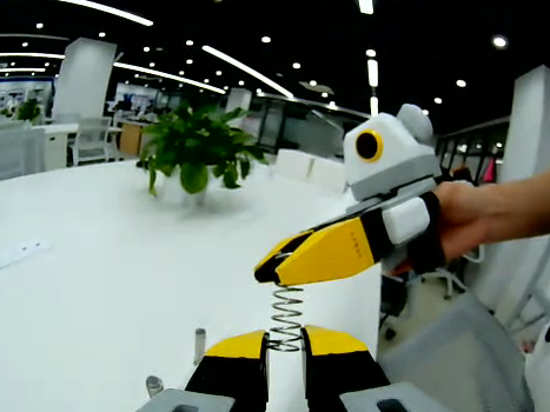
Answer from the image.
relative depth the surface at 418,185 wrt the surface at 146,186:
-0.632m
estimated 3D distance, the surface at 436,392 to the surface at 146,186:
0.927m
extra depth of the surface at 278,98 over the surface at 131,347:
5.508m
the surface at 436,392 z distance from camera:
0.177m
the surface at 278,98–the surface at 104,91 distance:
4.225m
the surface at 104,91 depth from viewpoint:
4.250m
